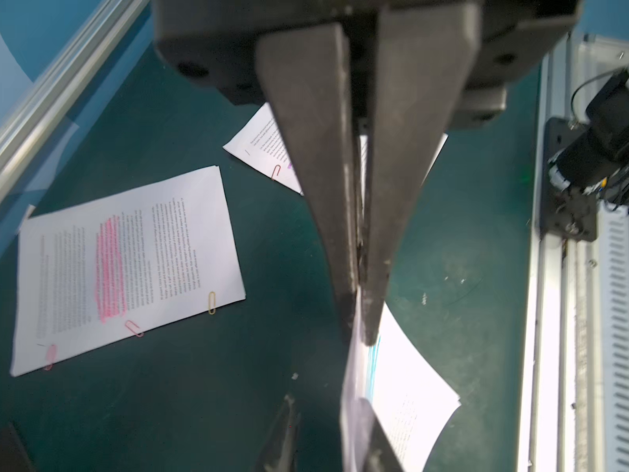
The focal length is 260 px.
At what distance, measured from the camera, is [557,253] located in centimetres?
35.7

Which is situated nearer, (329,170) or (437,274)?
(329,170)

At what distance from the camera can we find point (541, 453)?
271mm

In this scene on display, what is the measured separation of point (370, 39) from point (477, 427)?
376 mm

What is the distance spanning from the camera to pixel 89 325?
13.44 inches

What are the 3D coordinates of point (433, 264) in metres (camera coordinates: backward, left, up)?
(-0.356, -0.165, -0.038)

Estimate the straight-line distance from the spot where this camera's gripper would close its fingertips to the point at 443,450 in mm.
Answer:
289

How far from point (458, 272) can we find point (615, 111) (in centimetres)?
23.9

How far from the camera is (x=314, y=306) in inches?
13.41

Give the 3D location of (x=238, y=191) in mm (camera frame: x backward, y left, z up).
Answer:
(-410, 114, 60)

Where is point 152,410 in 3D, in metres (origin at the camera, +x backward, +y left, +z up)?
(-0.302, 0.190, -0.191)

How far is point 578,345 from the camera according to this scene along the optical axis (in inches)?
12.24

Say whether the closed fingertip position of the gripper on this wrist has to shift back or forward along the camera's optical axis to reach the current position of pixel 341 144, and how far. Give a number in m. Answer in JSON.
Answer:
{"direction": "back", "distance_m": 0.022}

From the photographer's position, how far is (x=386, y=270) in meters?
0.08

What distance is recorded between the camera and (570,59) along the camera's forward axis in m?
0.49

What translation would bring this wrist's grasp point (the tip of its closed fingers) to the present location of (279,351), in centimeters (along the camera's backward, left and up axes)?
(-23.1, 4.6, -7.7)

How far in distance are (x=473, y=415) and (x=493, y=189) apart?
0.967 ft

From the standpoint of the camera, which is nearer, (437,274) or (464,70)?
(464,70)

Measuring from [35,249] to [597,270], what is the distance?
781 mm

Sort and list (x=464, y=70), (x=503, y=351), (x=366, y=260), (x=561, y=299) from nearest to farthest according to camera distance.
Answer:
1. (x=464, y=70)
2. (x=366, y=260)
3. (x=503, y=351)
4. (x=561, y=299)

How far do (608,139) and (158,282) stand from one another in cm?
58.6

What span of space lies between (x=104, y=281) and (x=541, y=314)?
0.58 meters

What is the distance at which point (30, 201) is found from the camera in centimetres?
40.7

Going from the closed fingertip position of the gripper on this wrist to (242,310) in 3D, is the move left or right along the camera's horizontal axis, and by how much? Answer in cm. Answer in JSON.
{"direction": "left", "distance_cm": 9.6}

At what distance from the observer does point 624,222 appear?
1.216ft

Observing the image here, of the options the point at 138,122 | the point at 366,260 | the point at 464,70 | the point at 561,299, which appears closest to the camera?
the point at 464,70

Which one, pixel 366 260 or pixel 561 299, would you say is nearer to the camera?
pixel 366 260
